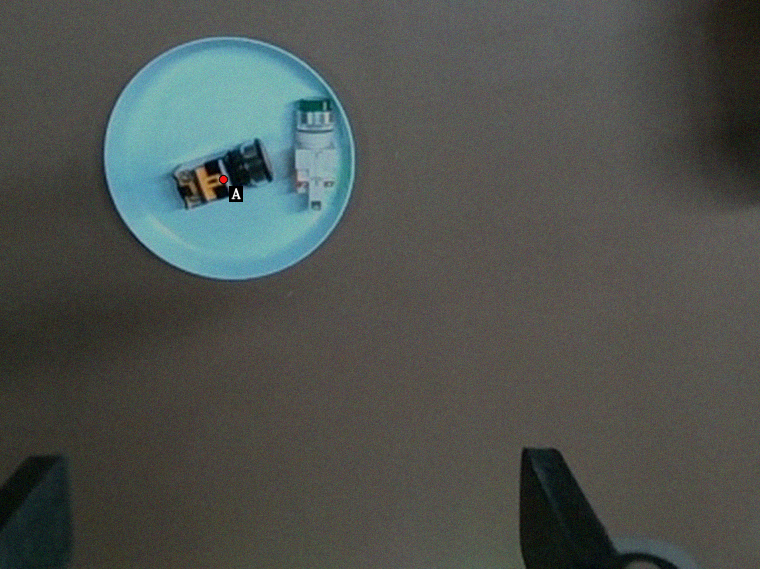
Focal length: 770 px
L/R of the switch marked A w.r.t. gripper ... Left
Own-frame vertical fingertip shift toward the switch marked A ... Up
